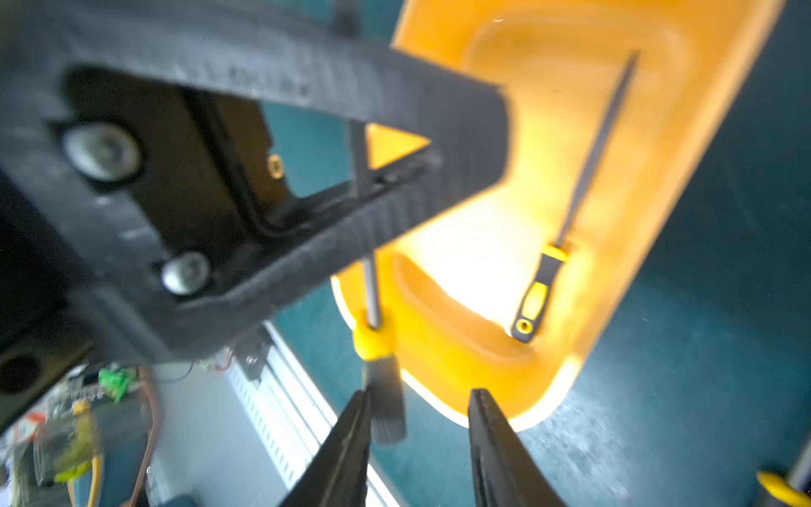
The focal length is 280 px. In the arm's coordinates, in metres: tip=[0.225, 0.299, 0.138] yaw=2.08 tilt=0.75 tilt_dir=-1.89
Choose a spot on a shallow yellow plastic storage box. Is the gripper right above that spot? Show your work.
Shallow yellow plastic storage box: at (550, 50)
Spot straight below the gripper: (502, 339)
Gap right in the image ≈ 0.034 m
Gap up in the image ≈ 0.182 m
Image right, in the arm's axes = (cos(yaw), sin(yaw)) = (cos(2.08), sin(2.08)) = (-0.487, 0.873)
Image up, in the arm's axes = (-sin(yaw), cos(yaw)) = (-0.873, -0.487)
Move = gap right × image right + gap up × image up = 0.034 × (-0.487, 0.873) + 0.182 × (-0.873, -0.487) = (-0.175, -0.059) m
Goal = tip + move = (0.225, 0.299) + (-0.175, -0.059) = (0.050, 0.240) m
Length of the move = √((-0.175)² + (-0.059)²) = 0.185 m
Lined up (within 0.02 m)? 0.185 ≥ 0.02, so no
